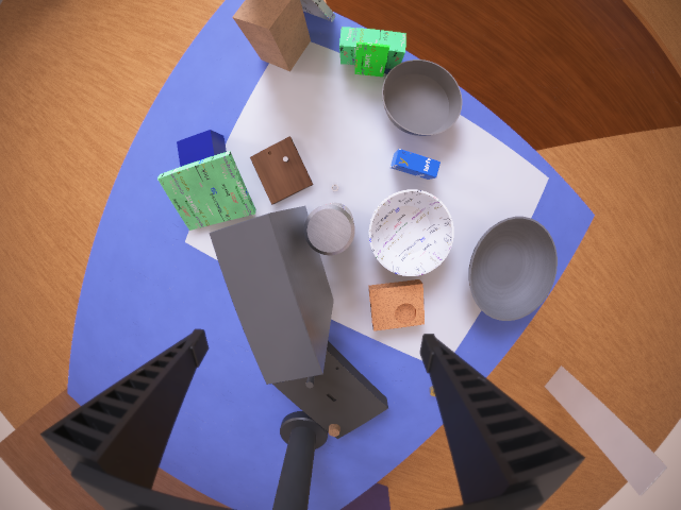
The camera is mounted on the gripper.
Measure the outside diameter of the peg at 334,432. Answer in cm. approximately 1.9cm
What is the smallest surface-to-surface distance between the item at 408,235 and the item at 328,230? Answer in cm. approximately 2.1cm
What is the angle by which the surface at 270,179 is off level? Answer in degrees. approximately 0°
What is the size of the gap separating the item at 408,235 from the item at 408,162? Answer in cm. approximately 2.2cm
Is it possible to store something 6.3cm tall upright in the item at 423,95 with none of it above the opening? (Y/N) N
